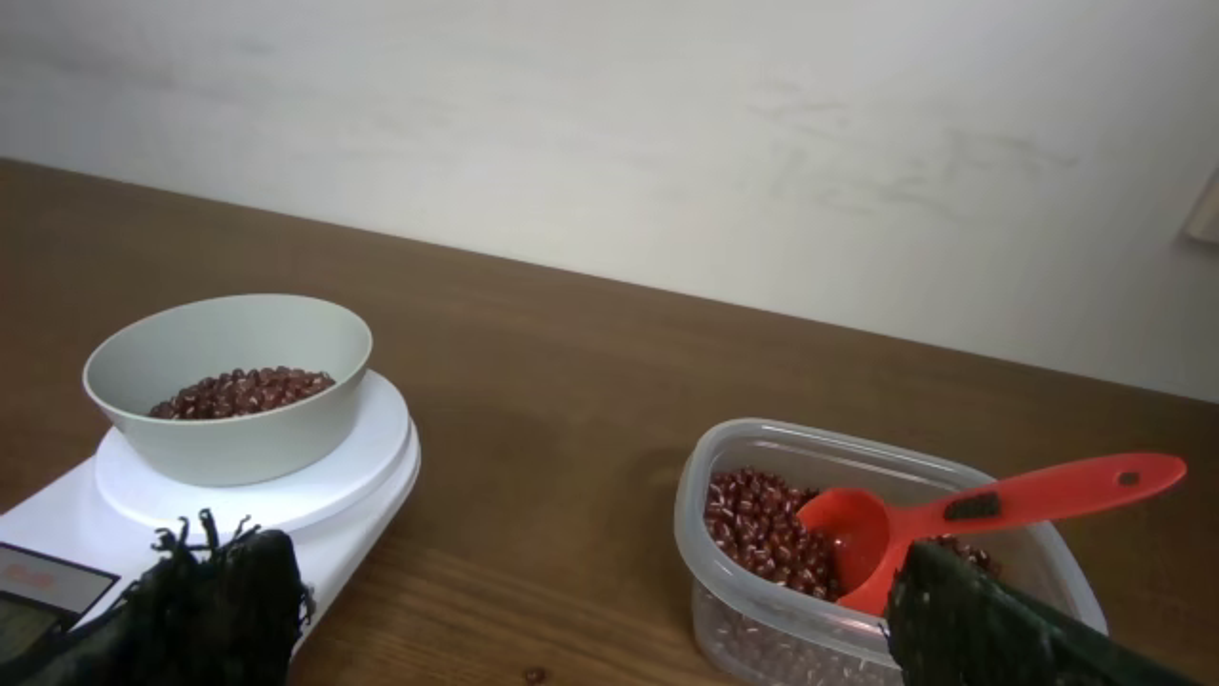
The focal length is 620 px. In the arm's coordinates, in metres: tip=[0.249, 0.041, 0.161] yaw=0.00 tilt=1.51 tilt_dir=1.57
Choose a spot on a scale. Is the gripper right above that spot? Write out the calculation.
Scale: pixel (79, 536)
Spot straight below the gripper: below the picture
Error right in the picture ≈ -0.216 m
Error up in the picture ≈ 0.125 m
Picture right, in the arm's axes = (cos(yaw), sin(yaw)) = (cos(0.00), sin(0.00)) = (1.000, 0.000)
Picture up, in the arm's axes = (-sin(yaw), cos(yaw)) = (0.000, 1.000)
Move = error right × picture right + error up × picture up = -0.216 × (1.000, 0.000) + 0.125 × (0.000, 1.000) = (-0.216, 0.125) m
Goal = tip + move = (0.249, 0.041) + (-0.216, 0.125) = (0.033, 0.166) m
Distance to move = √((-0.216)² + 0.125²) = 0.250 m
Lined up (within 0.02 m)? 0.250 ≥ 0.02, so no
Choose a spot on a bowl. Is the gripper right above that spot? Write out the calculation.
Bowl: pixel (239, 332)
Spot straight below the gripper: below the picture
Error right in the picture ≈ -0.197 m
Error up in the picture ≈ 0.236 m
Picture right, in the arm's axes = (cos(yaw), sin(yaw)) = (cos(0.00), sin(0.00)) = (1.000, 0.000)
Picture up, in the arm's axes = (-sin(yaw), cos(yaw)) = (0.000, 1.000)
Move = error right × picture right + error up × picture up = -0.197 × (1.000, 0.000) + 0.236 × (0.000, 1.000) = (-0.197, 0.236) m
Goal = tip + move = (0.249, 0.041) + (-0.197, 0.236) = (0.052, 0.277) m
Distance to move = √((-0.197)² + 0.236²) = 0.307 m
Lined up (within 0.02 m)? 0.307 ≥ 0.02, so no
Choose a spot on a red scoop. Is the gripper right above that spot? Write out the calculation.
Red scoop: pixel (1073, 488)
Spot straight below the gripper: below the picture
Error right in the picture ≈ 0.155 m
Error up in the picture ≈ 0.084 m
Picture right, in the arm's axes = (cos(yaw), sin(yaw)) = (cos(0.00), sin(0.00)) = (1.000, 0.000)
Picture up, in the arm's axes = (-sin(yaw), cos(yaw)) = (0.000, 1.000)
Move = error right × picture right + error up × picture up = 0.155 × (1.000, 0.000) + 0.084 × (0.000, 1.000) = (0.155, 0.084) m
Goal = tip + move = (0.249, 0.041) + (0.155, 0.084) = (0.404, 0.125) m
Distance to move = √(0.155² + 0.084²) = 0.176 m
Lined up (within 0.02 m)? 0.176 ≥ 0.02, so no
